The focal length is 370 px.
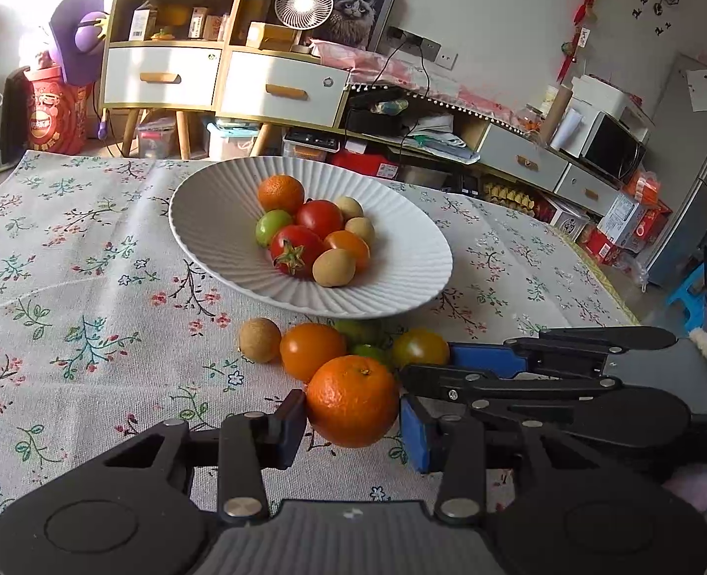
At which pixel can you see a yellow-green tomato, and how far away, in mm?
(420,349), 201 mm

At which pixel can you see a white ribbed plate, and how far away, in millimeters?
(205, 209), 248 millimeters

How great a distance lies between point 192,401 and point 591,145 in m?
1.709

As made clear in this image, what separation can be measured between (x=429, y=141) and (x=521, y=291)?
0.952 meters

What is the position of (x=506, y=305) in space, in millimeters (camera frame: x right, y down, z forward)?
(141, 15, 320)

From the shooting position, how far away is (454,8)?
1.106 meters

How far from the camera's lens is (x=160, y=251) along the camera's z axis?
23.9cm

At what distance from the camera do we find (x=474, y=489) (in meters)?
0.062

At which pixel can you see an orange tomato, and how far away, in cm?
(311, 350), 18.7 cm

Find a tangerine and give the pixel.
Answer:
(352, 401)

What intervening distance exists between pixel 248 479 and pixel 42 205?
0.335 metres

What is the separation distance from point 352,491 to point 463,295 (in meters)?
0.200

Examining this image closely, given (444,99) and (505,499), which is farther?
(444,99)

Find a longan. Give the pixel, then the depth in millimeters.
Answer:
(259,339), 189 millimeters

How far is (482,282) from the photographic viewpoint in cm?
34.1

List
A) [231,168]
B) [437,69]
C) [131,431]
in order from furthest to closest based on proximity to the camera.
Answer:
1. [437,69]
2. [231,168]
3. [131,431]

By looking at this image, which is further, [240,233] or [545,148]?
[545,148]

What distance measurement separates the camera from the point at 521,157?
1.291m

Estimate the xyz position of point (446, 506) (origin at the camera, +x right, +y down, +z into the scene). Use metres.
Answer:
(0.017, 0.040, 0.058)

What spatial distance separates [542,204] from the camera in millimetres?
1518

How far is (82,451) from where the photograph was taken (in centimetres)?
12.7

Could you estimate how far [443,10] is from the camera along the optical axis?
43.58 inches
